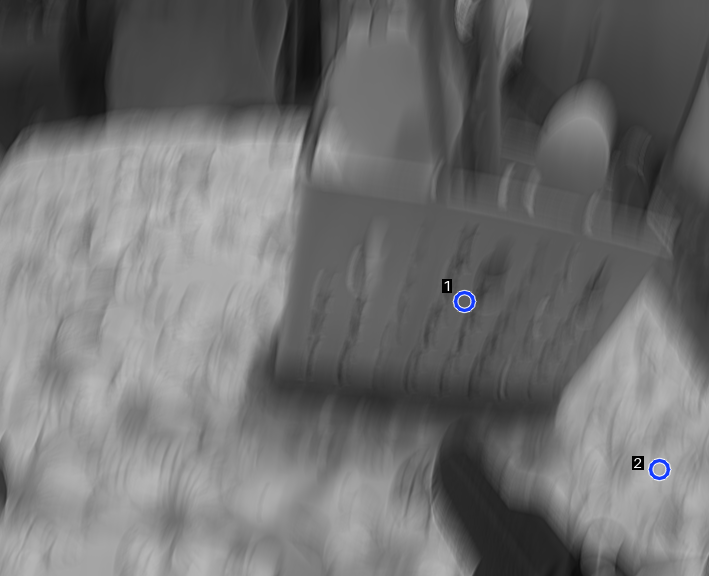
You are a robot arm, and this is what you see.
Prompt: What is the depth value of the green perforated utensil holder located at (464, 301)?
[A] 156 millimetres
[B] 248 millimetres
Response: B

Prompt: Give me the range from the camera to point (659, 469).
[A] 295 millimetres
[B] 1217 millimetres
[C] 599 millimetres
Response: A

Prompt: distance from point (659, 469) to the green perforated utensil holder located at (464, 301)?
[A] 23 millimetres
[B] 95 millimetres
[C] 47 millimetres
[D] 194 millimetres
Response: D

